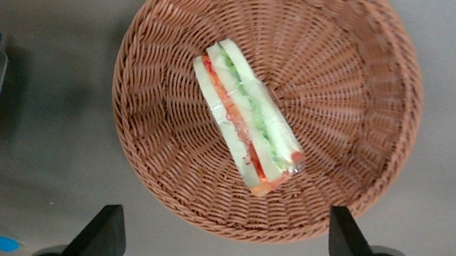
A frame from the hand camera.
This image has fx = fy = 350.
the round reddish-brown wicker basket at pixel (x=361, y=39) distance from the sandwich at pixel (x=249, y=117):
6 inches.
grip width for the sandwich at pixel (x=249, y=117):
2 inches.
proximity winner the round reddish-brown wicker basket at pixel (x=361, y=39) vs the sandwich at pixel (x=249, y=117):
The sandwich.
